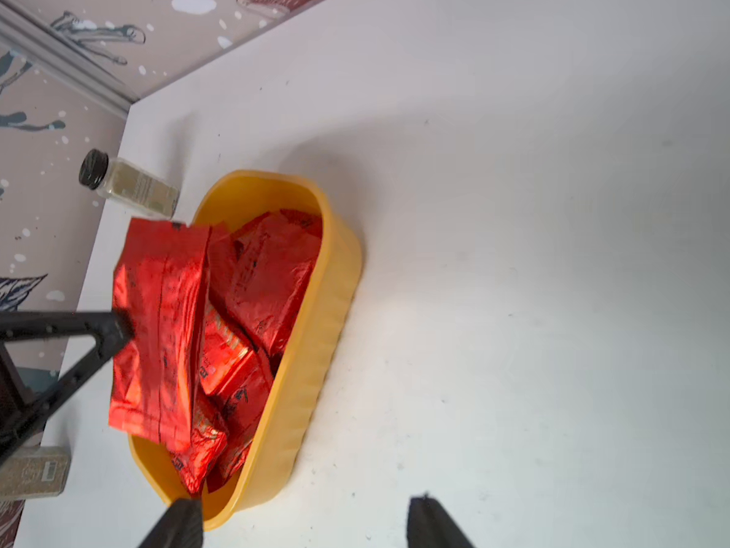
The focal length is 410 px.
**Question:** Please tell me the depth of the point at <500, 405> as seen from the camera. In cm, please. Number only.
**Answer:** 25.5

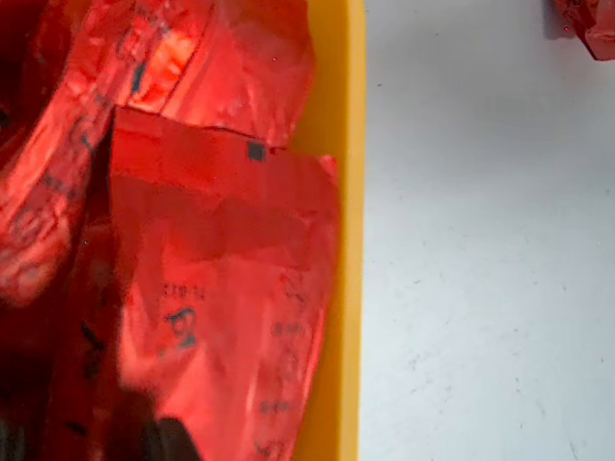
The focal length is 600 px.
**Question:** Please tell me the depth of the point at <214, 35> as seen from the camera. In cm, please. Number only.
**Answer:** 10.5

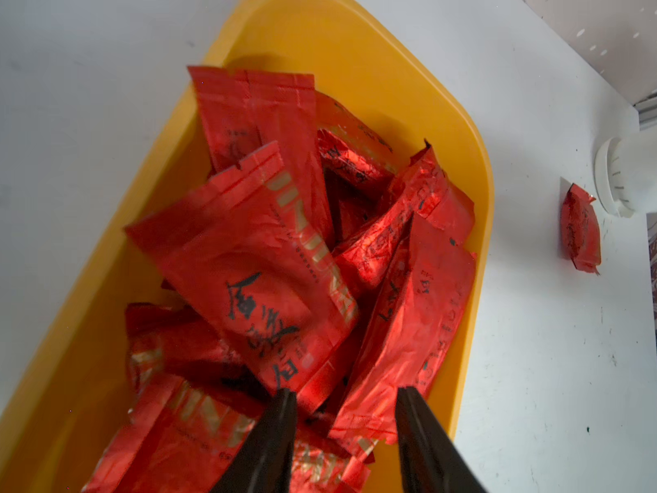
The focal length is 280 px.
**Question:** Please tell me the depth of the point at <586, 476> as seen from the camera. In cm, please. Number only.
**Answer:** 31.4

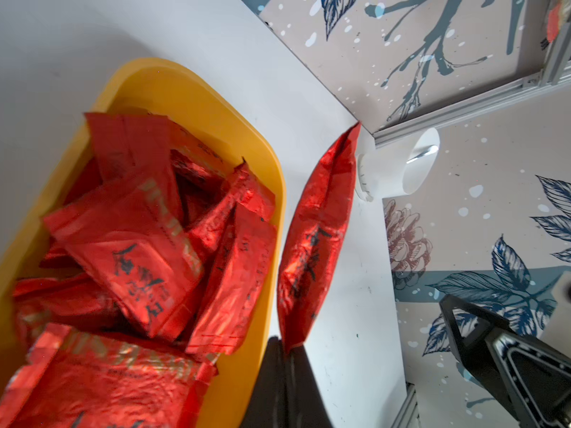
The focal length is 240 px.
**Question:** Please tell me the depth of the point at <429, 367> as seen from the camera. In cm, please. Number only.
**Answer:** 70.3

